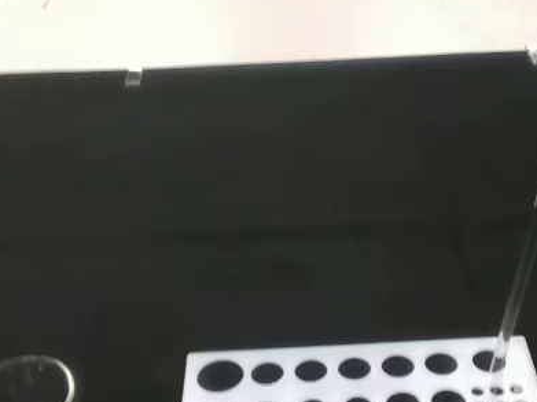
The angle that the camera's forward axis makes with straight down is 54°.
